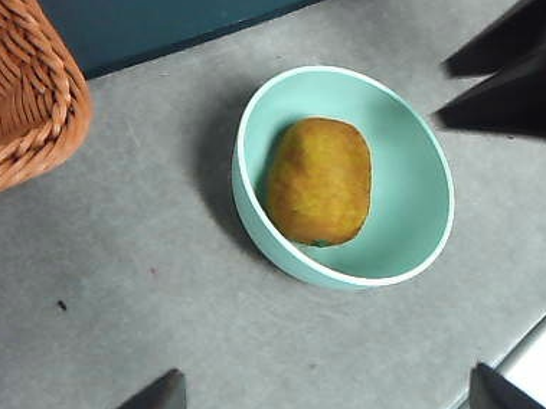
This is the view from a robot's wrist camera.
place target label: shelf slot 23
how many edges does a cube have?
12 edges

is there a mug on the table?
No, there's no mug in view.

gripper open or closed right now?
looks open

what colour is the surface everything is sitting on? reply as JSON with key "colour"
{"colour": "grey"}

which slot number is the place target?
slot 23

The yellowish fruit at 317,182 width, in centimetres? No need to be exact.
Roughly 6 centimeters

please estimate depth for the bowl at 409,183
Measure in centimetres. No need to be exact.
Roughly 37 centimeters

